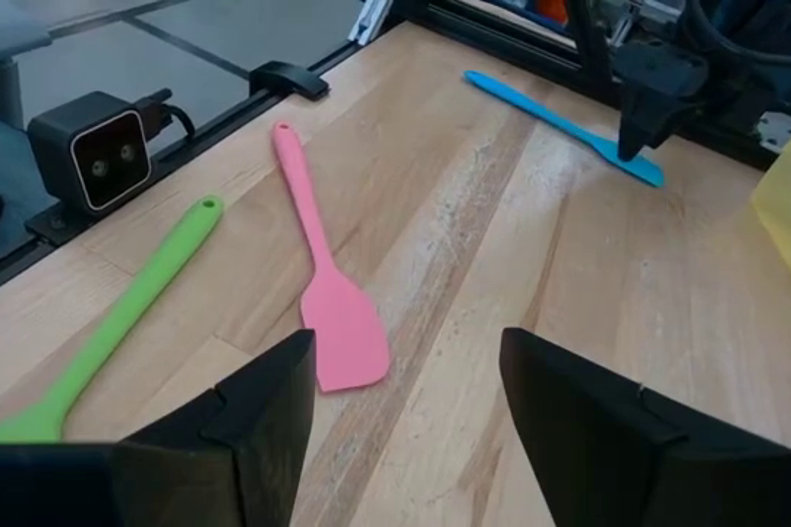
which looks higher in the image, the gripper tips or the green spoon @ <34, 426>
the gripper tips
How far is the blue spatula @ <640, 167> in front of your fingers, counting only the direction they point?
0.330 m
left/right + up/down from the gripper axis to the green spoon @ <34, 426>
0.133 m left / 0.062 m down
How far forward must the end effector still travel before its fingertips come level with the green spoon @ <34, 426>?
0.047 m
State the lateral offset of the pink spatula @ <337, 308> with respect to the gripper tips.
0.023 m left
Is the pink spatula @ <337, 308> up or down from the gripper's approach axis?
down
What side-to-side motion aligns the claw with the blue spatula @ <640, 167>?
0.238 m right
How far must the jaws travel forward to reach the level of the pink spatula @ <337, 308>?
0.125 m
